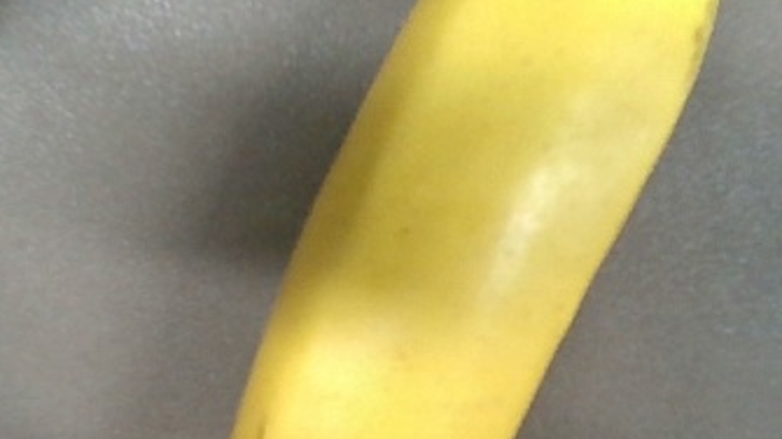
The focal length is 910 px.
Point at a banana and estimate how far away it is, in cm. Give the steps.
Location: (449, 365)
Opposite edges: (280, 291), (547, 369)
Size in the image = √((547 − 280)² + (369 − 291)²) = 278 px
Physical size ≈ 3.6 cm
Depth = focal length × physical size ÷ size in the image = 910 × 3.6 ÷ 278 = 11.8 cm
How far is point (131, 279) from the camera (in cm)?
14.6
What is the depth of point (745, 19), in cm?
13.6
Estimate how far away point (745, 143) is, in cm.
14.0
